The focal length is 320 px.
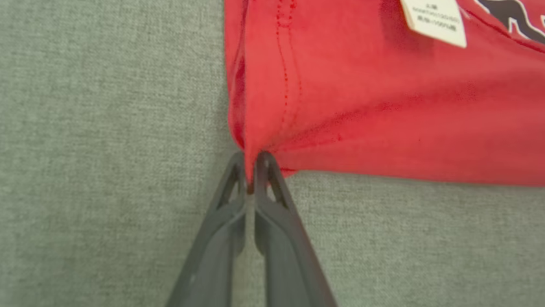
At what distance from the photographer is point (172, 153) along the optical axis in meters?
0.10

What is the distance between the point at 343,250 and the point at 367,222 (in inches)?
0.52

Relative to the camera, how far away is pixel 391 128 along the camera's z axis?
12.4 cm

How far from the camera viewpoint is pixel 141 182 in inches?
3.70

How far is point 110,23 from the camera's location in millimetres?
102

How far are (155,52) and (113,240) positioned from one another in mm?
62

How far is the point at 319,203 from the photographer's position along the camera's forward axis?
0.11 meters

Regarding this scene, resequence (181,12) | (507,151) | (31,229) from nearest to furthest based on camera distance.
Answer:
(31,229) < (181,12) < (507,151)

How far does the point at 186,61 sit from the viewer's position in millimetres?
107

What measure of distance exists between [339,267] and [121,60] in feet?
0.33

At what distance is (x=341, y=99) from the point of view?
0.12 metres

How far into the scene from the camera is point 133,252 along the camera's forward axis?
9.1 cm

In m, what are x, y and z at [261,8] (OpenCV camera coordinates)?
(-0.004, -0.057, 0.120)

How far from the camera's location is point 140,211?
92mm

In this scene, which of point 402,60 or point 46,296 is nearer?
point 46,296

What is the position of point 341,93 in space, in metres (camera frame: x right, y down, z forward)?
(0.025, -0.022, 0.116)

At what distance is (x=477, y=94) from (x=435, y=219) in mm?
60

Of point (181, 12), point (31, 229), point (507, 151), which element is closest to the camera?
point (31, 229)

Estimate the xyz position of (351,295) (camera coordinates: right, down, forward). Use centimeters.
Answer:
(2.5, 4.6, 10.9)

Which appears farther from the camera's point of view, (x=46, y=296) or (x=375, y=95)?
(x=375, y=95)

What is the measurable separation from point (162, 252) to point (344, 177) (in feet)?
0.22

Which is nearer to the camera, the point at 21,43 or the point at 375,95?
the point at 21,43

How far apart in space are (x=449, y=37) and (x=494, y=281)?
0.306 ft
